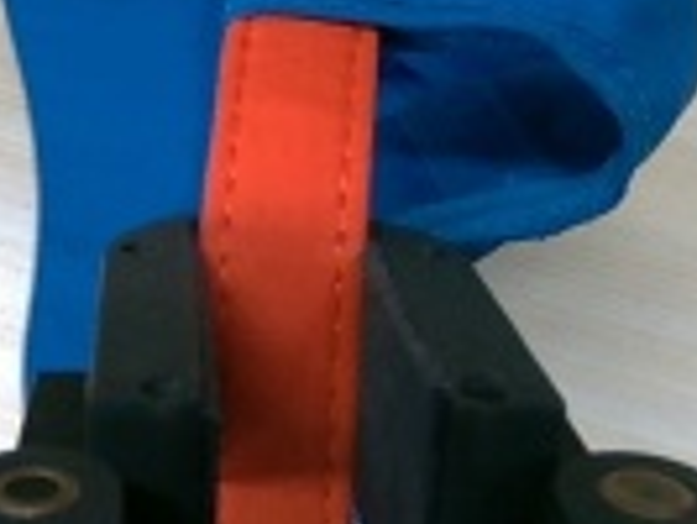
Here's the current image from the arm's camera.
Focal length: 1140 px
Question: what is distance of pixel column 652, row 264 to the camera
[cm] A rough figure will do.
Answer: Maybe 32 centimetres.

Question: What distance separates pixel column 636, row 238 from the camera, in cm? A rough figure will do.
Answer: Roughly 32 centimetres.

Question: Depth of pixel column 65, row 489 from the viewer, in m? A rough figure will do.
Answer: Somewhere near 0.07 metres.

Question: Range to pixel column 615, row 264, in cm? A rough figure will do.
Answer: Around 33 centimetres.

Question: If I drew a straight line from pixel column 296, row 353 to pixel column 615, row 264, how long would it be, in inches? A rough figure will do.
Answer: Close to 9 inches.

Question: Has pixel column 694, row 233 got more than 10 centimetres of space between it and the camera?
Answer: Yes.

